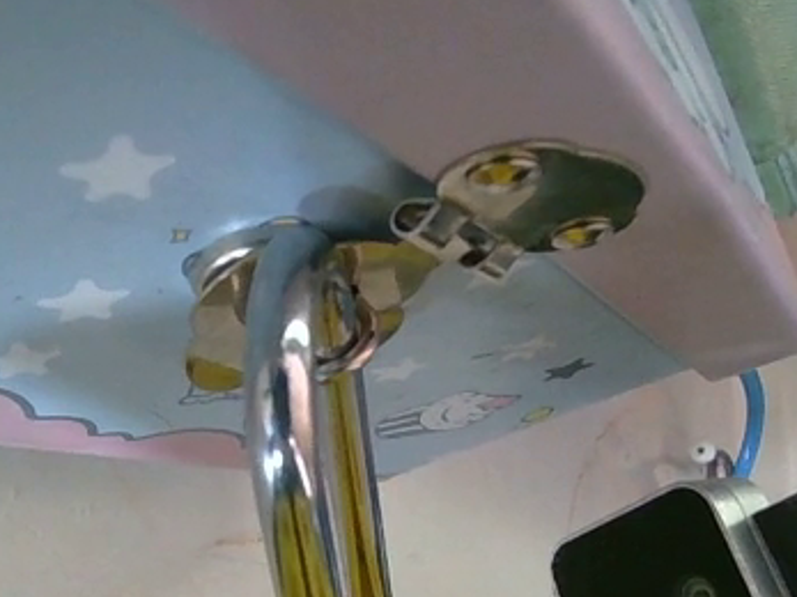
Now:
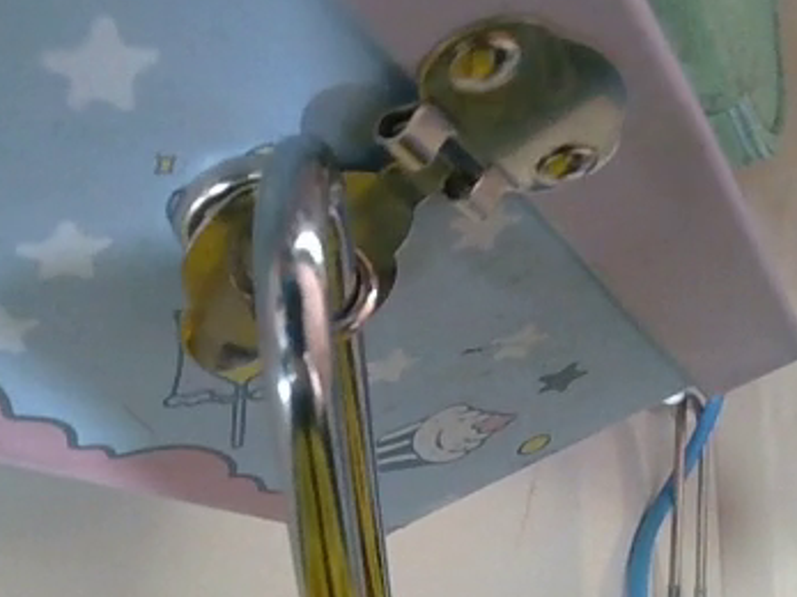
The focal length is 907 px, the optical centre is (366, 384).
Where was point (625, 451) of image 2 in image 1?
hidden
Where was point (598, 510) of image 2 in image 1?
hidden
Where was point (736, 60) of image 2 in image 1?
[786, 106]
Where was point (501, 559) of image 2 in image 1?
out of view
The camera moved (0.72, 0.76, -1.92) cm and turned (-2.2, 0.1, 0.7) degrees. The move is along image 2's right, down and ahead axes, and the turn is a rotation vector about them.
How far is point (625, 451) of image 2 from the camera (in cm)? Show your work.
Match in image 1: hidden, so can't triangulate
Estimated depth ≈ 42.7 cm
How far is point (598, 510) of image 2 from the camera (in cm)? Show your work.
Match in image 1: hidden, so can't triangulate
Estimated depth ≈ 38.7 cm
